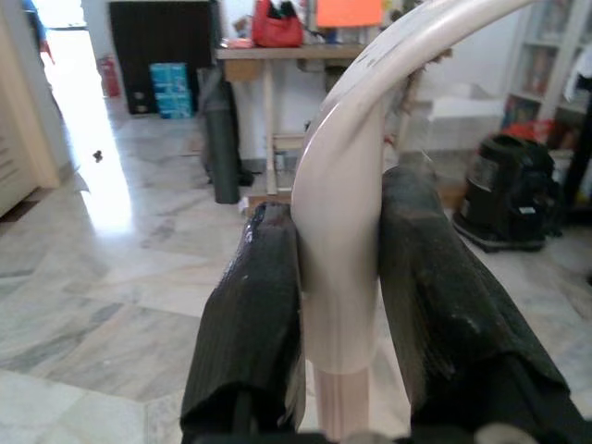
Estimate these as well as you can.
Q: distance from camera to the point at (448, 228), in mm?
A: 73 millimetres.
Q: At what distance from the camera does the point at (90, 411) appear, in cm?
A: 88.8 centimetres.
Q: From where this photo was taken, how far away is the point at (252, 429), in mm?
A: 66 millimetres.
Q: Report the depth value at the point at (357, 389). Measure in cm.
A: 11.7 centimetres.
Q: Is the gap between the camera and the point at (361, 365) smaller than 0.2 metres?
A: Yep.
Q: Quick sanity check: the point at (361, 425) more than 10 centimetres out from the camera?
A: Yep.
